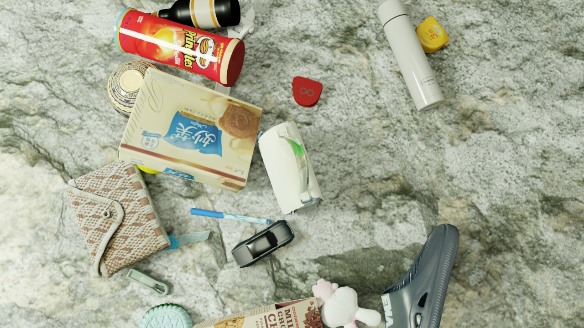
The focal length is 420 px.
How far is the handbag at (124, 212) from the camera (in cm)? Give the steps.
Edges: (96, 169), (135, 262)
Physical span ~ 17.1 cm
Span in the image = sqrt((135 - 96)**2 + (262 - 169)**2) = 101 px
Depth = focal length * physical span / span in the image = 420 * 17.1 / 101 = 71.1 cm
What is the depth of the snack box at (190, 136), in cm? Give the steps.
Edges: (131, 112), (253, 154)
Physical span ~ 21.7 cm
Span in the image = sqrt((253 - 131)**2 + (154 - 112)**2) = 129 px
Depth = focal length * physical span / span in the image = 420 * 21.7 / 129 = 70.7 cm
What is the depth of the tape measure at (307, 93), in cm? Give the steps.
Edges: (306, 78), (306, 107)
Physical span ~ 5.6 cm
Span in the image = 107 - 78 = 29 px
Depth = focal length * physical span / span in the image = 420 * 5.6 / 29 = 81.1 cm
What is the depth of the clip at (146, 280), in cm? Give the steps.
Edges: (128, 271), (169, 292)
Physical span ~ 7.8 cm
Span in the image = sqrt((169 - 128)**2 + (292 - 271)**2) = 46 px
Depth = focal length * physical span / span in the image = 420 * 7.8 / 46 = 71.2 cm
